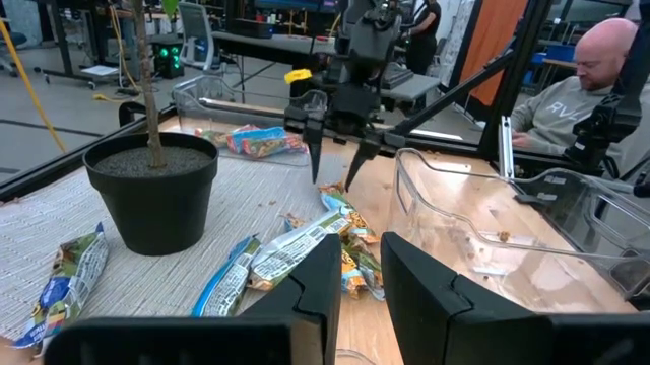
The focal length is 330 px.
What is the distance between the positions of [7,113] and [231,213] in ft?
11.70

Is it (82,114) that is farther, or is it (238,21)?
(82,114)

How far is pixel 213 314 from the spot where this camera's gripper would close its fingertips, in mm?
194

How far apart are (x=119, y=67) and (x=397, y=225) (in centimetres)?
426.2

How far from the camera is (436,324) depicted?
0.06m

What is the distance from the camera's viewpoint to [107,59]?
368.9 centimetres

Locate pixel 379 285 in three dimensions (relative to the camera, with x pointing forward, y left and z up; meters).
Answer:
(0.324, -0.051, -0.098)

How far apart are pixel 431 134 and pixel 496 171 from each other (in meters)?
0.19

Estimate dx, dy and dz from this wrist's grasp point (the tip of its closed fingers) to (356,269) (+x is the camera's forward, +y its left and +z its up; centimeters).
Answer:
(22.3, -1.9, -6.5)

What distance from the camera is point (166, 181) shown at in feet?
0.94

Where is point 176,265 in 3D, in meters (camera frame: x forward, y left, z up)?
(0.329, 0.152, -0.080)

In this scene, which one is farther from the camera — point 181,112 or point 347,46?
point 181,112

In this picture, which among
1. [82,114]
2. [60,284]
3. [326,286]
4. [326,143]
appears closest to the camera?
[326,286]

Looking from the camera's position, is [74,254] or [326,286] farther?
[74,254]

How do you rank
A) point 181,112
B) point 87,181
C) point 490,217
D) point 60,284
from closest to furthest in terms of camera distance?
point 60,284, point 87,181, point 490,217, point 181,112

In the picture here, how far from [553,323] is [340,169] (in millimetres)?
560

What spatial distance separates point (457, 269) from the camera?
0.38 metres

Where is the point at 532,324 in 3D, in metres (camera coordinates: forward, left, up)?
(0.038, -0.024, -0.016)

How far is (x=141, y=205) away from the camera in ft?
0.96

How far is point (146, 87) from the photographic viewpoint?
30.0 centimetres

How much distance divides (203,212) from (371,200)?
0.831ft

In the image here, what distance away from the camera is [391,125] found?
0.87 metres

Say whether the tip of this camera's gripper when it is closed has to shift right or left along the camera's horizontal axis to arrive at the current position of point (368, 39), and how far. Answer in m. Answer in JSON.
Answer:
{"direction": "right", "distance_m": 0.040}

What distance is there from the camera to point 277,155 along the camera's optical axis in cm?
59.2

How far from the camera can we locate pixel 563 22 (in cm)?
412.0

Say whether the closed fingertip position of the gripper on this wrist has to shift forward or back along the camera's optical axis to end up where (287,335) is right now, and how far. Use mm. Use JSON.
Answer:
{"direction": "back", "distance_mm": 75}

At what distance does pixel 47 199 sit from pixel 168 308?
0.24 metres
